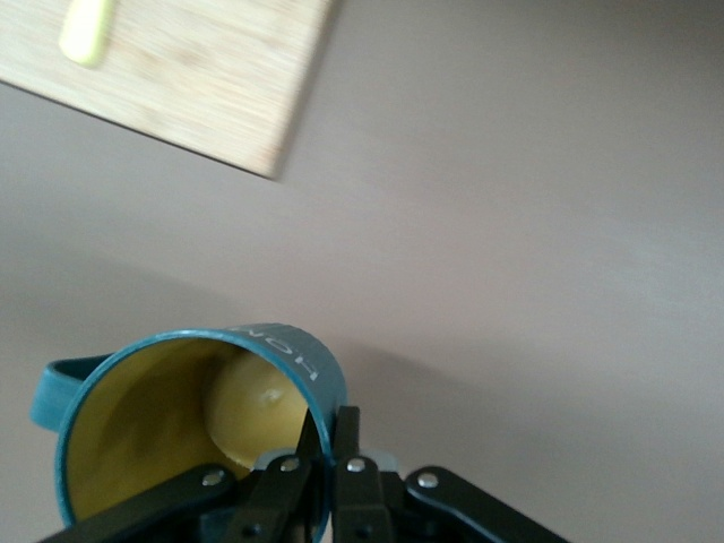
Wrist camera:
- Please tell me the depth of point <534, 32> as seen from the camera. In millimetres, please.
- ~319 millimetres
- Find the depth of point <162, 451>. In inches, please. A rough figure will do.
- ~7 inches
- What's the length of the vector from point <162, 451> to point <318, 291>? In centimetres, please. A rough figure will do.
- ~18 centimetres
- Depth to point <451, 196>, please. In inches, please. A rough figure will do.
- ~13 inches
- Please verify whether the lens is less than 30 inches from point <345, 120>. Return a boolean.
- True
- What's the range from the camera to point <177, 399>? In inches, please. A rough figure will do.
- ~8 inches
